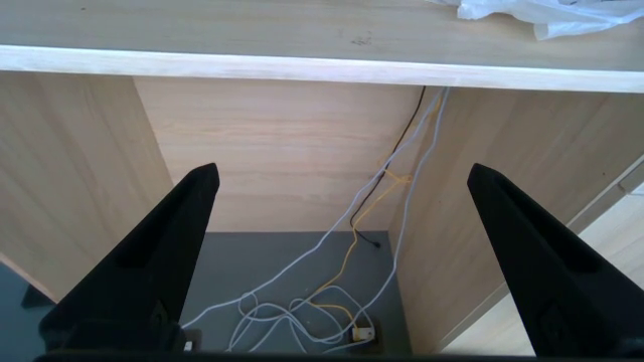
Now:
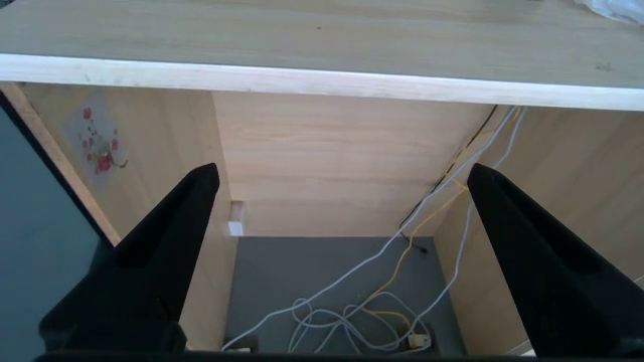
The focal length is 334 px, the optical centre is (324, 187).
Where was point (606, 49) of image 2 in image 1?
[361, 23]
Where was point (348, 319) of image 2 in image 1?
[293, 312]
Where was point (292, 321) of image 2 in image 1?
[236, 314]
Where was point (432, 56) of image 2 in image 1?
[148, 30]
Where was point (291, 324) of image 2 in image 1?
[235, 317]
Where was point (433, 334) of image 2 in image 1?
[378, 327]
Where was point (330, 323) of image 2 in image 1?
[274, 316]
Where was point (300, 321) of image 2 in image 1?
[244, 314]
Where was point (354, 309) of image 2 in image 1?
[300, 302]
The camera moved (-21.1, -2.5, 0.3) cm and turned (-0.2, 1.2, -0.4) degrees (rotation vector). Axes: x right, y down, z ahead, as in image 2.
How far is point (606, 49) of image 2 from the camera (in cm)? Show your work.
In image 1: (361, 23)
Lens distortion: small
Without the rotation = (361, 23) rotated by (0.2, -1.2, 0.4) degrees = (355, 22)
Parallax in x = 355 - 606 = -251 px
Pixels from centre = 355 - 324 = 31 px
Depth = (focal length * move right - pixels from centre * move ahead) / parallax = (334 * (-21.1) - 31 * 0.3) / (-251) = (-7047.4 - 9.3) / (-251) = -7056.7 / (-251) = 28.1 cm
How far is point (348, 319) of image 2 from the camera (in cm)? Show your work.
In image 1: (293, 312)
Lens distortion: small
Without the rotation = (293, 312) rotated by (0.2, -1.2, 0.4) degrees = (285, 311)
Parallax in x = 285 - 348 = -63 px
Pixels from centre = 285 - 324 = -39 px
Depth = (focal length * move right - pixels from centre * move ahead) / parallax = (334 * (-21.1) - (-39) * 0.3) / (-63) = (-7047.4 - (-11.7)) / (-63) = -7035.7 / (-63) = 111.7 cm
